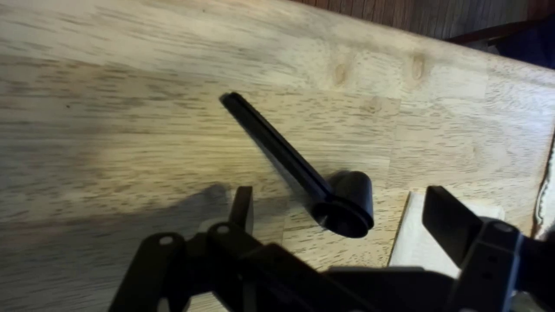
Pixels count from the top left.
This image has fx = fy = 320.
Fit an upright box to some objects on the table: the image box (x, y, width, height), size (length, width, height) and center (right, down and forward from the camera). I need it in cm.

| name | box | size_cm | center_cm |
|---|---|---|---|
| black plastic scoop | [220, 93, 154, 145] | [10.2, 3.8, 3.1] | [1.2, 0.9, 16.5] |

